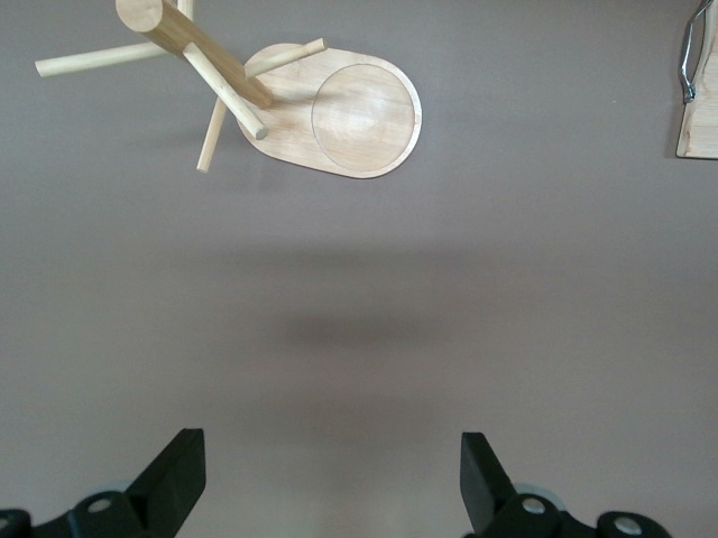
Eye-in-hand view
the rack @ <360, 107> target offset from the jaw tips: 0.3 inches right / 8.8 inches up / 14.1 inches forward
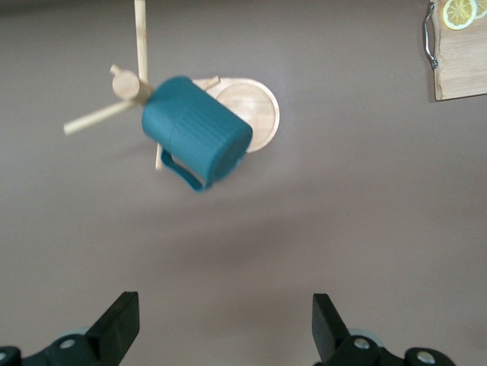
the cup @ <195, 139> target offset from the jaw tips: 1.5 inches left / 3.8 inches up / 5.2 inches forward
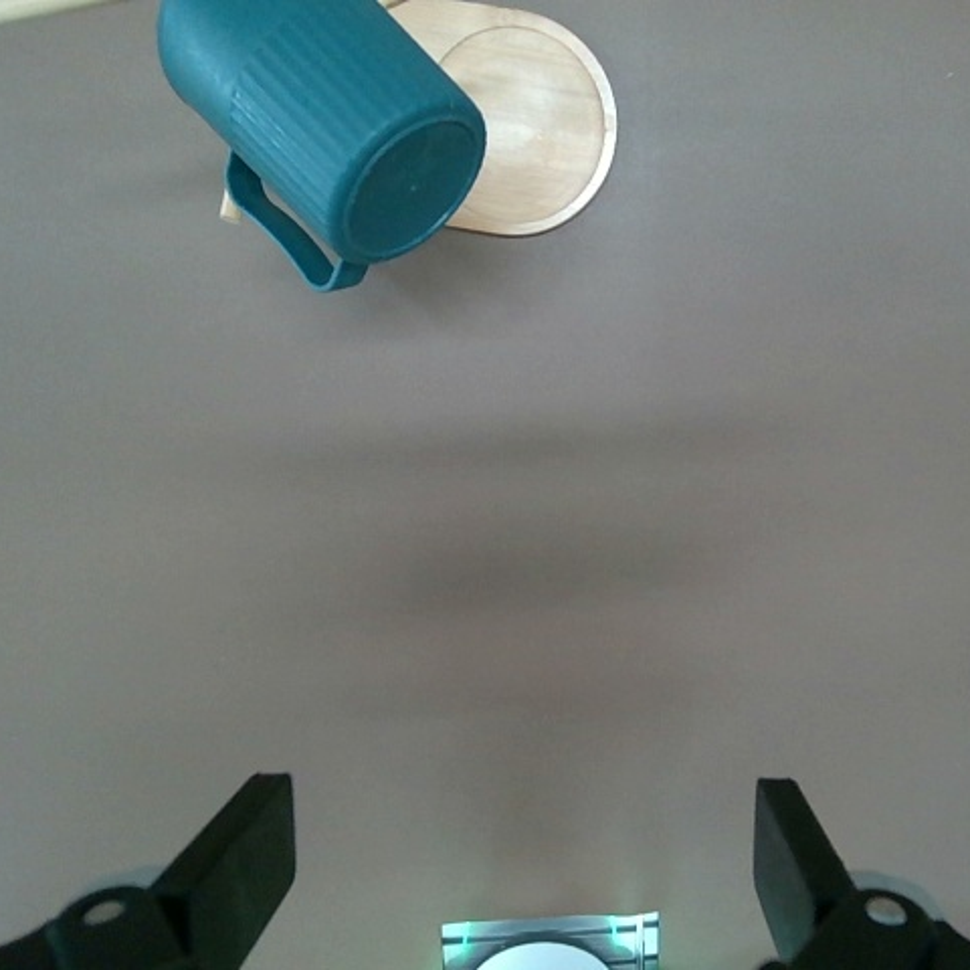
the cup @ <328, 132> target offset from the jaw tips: 2.9 inches left / 6.8 inches up / 4.3 inches forward
